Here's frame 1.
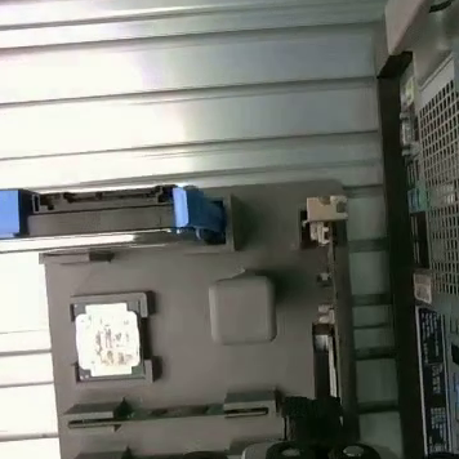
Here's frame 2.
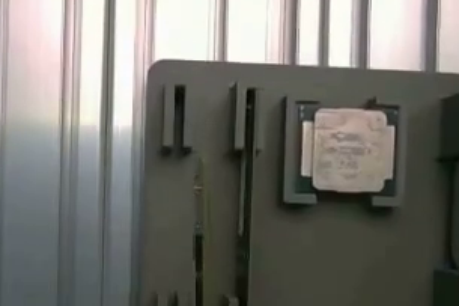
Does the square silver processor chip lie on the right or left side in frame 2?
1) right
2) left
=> 1)
